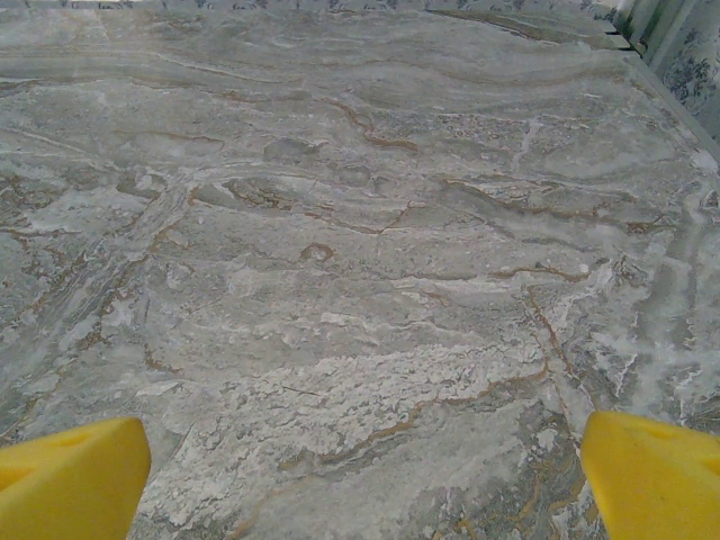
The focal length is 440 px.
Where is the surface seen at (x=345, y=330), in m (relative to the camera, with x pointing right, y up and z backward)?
(-0.006, -0.024, -0.180)

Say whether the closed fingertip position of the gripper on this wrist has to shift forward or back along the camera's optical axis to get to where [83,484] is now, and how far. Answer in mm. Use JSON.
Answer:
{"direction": "back", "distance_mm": 19}

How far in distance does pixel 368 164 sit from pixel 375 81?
87 millimetres

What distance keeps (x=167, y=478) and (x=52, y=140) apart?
0.21 meters

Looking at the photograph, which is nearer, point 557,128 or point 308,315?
point 308,315

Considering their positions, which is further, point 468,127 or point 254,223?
point 468,127

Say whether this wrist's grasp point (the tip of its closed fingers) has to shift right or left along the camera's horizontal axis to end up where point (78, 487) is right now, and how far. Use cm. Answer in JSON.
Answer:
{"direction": "left", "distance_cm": 4.8}

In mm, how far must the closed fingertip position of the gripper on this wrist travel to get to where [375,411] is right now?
68

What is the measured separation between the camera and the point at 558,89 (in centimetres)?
29.7

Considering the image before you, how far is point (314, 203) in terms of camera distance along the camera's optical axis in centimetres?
22.4

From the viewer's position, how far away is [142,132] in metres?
0.26

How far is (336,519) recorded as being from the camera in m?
0.14

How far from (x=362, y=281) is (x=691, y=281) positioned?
0.15 m

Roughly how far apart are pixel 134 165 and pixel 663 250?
275mm

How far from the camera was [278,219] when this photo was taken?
8.51 inches

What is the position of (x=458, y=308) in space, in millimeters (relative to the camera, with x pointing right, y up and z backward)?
(41, -16, -187)

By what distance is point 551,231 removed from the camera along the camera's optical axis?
0.22 m

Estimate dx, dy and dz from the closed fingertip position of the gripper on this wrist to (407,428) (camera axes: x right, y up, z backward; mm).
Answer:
(15, -21, -63)

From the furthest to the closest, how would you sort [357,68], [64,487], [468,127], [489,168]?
[357,68], [468,127], [489,168], [64,487]

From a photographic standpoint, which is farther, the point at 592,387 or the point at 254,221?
the point at 254,221

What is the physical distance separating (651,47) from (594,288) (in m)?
0.33

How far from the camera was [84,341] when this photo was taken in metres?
0.17

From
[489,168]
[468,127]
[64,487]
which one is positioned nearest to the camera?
[64,487]

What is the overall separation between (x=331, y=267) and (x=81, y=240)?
119 mm

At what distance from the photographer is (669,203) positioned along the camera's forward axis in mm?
231

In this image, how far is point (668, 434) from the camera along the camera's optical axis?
7.8 centimetres

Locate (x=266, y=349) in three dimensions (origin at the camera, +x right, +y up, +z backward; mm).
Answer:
(-38, -31, -174)
